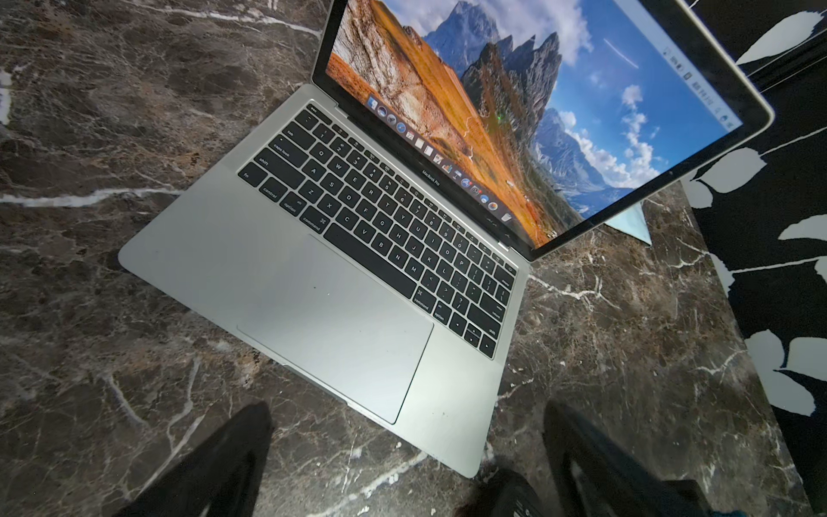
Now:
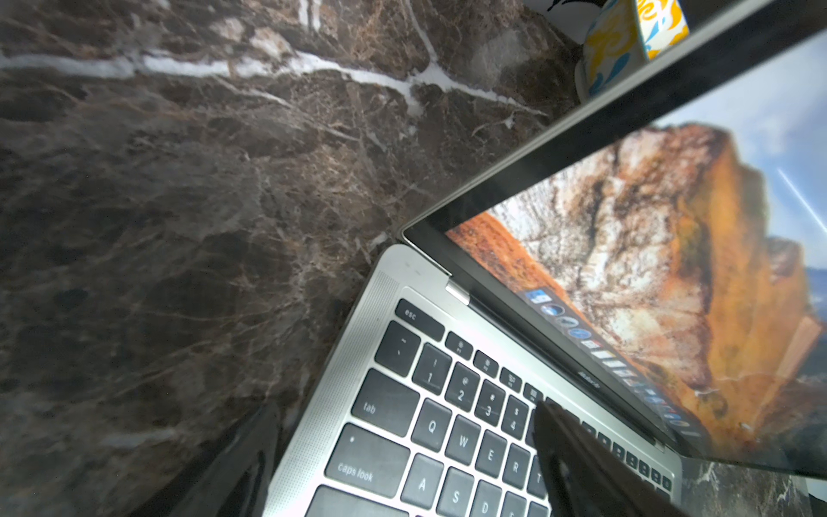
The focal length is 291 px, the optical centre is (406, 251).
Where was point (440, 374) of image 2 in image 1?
[328, 137]
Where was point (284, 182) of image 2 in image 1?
[257, 56]
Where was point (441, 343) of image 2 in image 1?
[329, 126]
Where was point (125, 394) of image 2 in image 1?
[197, 100]
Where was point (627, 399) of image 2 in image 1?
[457, 190]
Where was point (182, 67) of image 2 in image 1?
[222, 16]
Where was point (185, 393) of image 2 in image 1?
[216, 106]
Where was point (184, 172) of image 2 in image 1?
[220, 45]
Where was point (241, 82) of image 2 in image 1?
[242, 23]
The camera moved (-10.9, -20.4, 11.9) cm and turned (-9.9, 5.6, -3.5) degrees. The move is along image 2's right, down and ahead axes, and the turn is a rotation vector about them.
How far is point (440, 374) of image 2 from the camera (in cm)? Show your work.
Match in image 1: (328, 137)
Lens distortion: small
Corrected for the turn = (328, 137) rotated by (9.9, -5.6, 3.5) degrees = (297, 63)
Shift in y = 63 - 374 = -311 px
Pixels from centre = 63 - 251 = -188 px
Depth = (focal length × move down - pixels from centre × move ahead) / shift = (291 × (-20.4) - (-188) × 11.9) / (-311) = (-5936.4 - (-2237.2)) / (-311) = -3699.2 / (-311) = 11.9 cm
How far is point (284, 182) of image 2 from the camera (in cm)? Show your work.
Match in image 1: (257, 56)
Lens distortion: small, but non-square pixels can throw off triangulation
Estimated depth ≈ 10.8 cm
